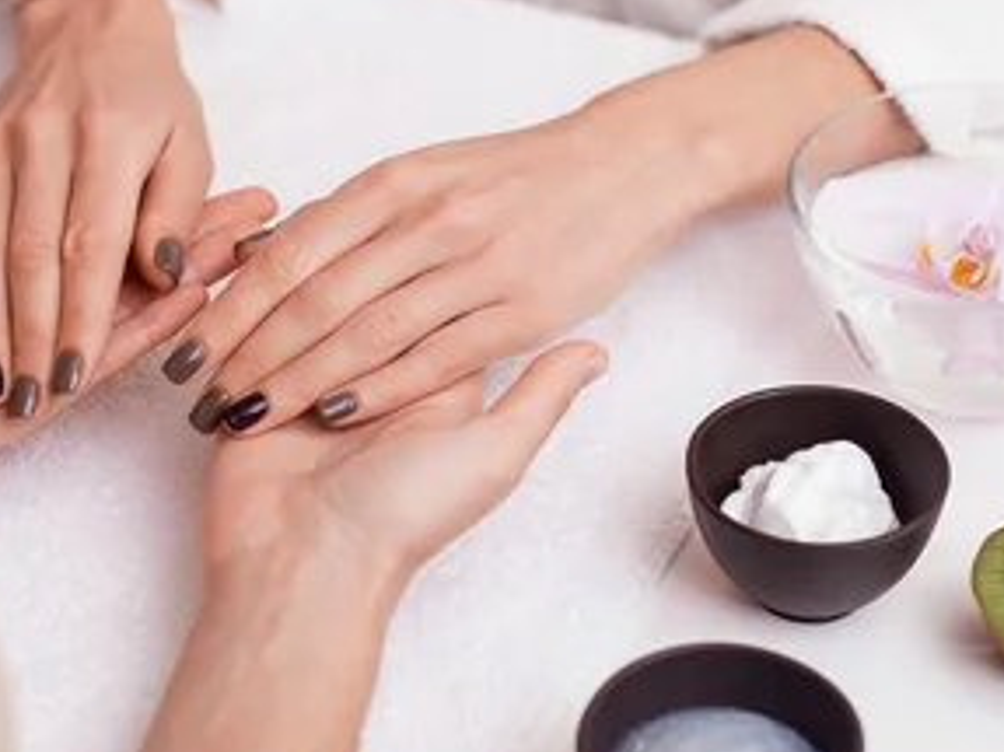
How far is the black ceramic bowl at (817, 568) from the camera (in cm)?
79.9
